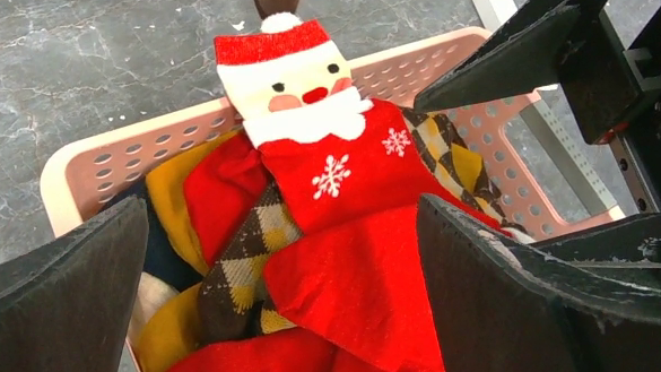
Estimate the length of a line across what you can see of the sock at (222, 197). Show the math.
Real span: about 3.5 cm
Edges: (189, 174), (246, 214)
Span in pixels = sqrt((246 - 189)^2 + (214 - 174)^2) = 70 px
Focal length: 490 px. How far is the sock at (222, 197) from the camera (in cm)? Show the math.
Depth = focal length * real span / span in pixels = 490 * 3.5 / 70 = 24.5 cm
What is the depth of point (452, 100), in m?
0.255
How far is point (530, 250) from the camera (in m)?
0.099
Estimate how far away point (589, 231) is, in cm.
18.1
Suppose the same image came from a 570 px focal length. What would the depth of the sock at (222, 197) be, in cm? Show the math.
Depth = focal length * real span / span in pixels = 570 * 3.5 / 70 = 28.5 cm
